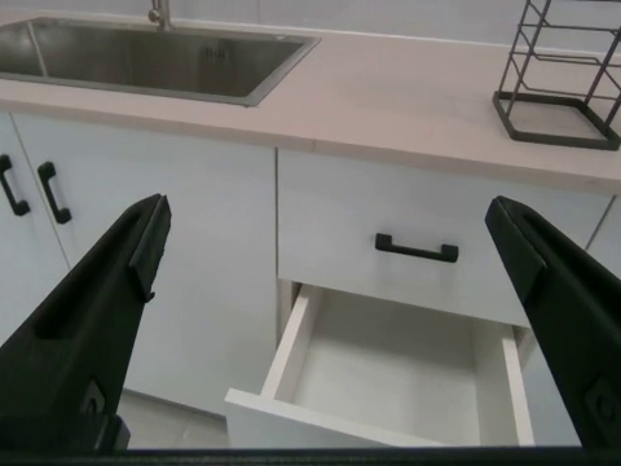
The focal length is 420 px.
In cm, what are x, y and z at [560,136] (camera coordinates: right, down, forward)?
(28.6, -10.9, 48.6)

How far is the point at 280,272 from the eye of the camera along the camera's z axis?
0.625 metres

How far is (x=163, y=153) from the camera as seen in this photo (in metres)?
0.554

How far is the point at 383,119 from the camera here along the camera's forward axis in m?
0.534

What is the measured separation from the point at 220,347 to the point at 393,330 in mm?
318

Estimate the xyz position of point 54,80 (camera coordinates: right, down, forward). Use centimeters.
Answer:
(-37.5, -22.3, 61.4)

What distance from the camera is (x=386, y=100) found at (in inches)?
23.42

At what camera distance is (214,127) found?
1.636ft

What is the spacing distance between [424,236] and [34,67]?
3.221ft

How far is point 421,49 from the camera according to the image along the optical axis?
0.861 meters

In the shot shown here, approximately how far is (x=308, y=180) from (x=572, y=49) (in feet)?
2.435

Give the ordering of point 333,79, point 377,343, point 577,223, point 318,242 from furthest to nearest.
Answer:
point 377,343, point 333,79, point 318,242, point 577,223

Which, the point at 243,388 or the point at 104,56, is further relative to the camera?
the point at 104,56

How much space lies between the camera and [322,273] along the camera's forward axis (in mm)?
606

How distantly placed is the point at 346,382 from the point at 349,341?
8.2 centimetres

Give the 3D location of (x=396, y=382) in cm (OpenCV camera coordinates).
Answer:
(14.3, 24.9, 69.7)

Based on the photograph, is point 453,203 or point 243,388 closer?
point 453,203

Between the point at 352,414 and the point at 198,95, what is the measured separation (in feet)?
1.723

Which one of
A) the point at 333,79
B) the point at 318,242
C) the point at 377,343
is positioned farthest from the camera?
the point at 377,343

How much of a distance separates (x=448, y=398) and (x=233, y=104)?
1.828ft

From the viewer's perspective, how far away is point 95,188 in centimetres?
61.9

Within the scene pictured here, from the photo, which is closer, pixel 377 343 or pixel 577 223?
pixel 577 223

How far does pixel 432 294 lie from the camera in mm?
581
